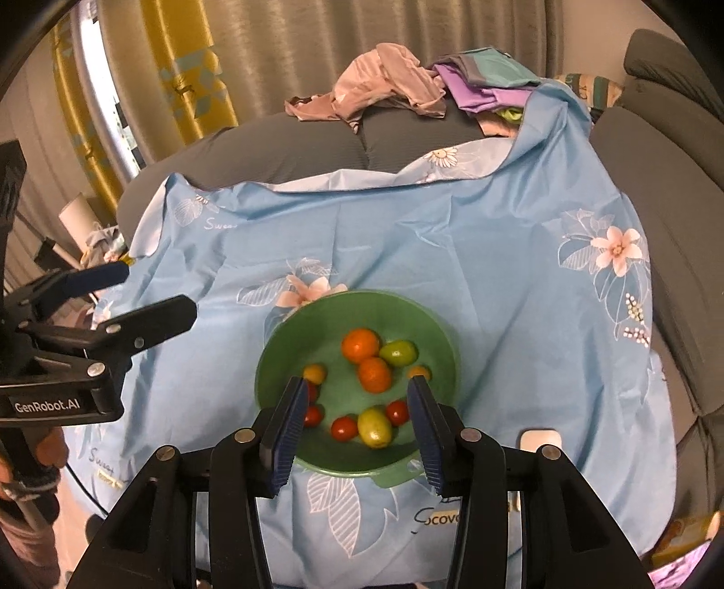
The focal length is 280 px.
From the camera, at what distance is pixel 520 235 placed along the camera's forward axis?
461 millimetres

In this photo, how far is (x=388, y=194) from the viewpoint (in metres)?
0.565

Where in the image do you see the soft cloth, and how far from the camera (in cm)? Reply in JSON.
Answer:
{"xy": [453, 245], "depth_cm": 45.6}

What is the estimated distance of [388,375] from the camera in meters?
0.299

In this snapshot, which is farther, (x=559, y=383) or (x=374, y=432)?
(x=559, y=383)

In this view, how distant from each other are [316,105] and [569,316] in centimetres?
68.7

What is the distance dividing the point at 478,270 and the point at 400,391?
0.779ft

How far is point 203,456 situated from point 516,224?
59.3cm

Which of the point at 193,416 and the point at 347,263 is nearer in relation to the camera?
the point at 193,416

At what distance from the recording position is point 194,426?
31.8 centimetres

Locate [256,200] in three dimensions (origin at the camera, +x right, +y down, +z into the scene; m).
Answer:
(-0.236, -0.249, 0.566)

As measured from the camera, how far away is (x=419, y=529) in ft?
0.683

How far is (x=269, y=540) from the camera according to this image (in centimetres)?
20.8

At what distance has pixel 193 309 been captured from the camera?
0.390 feet

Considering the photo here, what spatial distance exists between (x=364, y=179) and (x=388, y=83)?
9.04 inches

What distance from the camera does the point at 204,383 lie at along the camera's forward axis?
360 mm

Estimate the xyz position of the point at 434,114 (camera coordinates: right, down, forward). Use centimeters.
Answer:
(15.9, -42.5, 48.0)

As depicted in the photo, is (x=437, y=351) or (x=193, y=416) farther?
(x=193, y=416)
